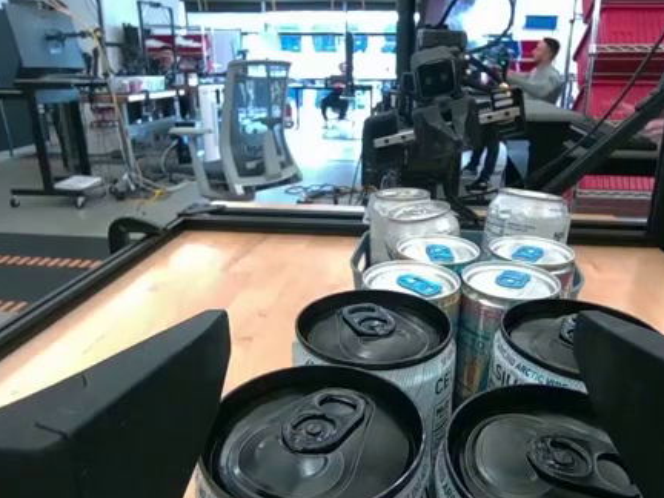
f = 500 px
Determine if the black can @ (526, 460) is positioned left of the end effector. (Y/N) N
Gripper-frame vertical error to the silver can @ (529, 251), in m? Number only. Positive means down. 0.056
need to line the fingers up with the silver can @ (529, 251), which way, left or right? right
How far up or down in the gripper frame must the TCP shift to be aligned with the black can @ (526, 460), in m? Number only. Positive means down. 0.040
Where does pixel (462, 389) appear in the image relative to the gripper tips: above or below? below
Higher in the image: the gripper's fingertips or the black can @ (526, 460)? the gripper's fingertips
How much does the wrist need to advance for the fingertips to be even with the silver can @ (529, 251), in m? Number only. 0.194
